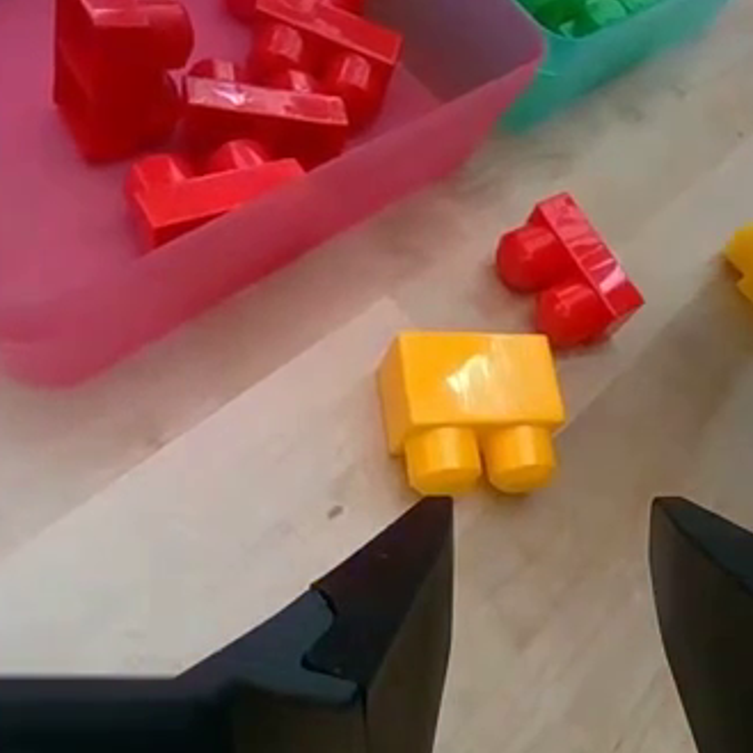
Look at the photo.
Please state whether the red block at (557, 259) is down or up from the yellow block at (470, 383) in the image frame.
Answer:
up
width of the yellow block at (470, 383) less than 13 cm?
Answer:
yes
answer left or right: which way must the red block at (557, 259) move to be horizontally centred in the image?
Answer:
left
